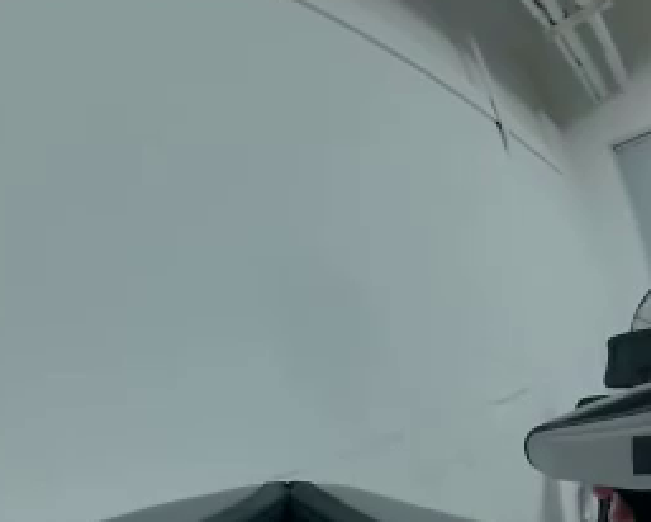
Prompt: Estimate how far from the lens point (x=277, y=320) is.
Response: Point (x=277, y=320) sits about 61.0 centimetres away.

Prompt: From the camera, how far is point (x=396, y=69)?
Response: Maybe 115.1 centimetres.

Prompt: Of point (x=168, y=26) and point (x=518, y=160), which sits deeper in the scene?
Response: Point (x=518, y=160) is further away.

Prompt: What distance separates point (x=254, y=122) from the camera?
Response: Close to 71.1 centimetres.

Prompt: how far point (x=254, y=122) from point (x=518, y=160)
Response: My estimate is 135.7 centimetres.

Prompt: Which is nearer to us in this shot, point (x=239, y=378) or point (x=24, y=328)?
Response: It looks like point (x=24, y=328) is nearer.

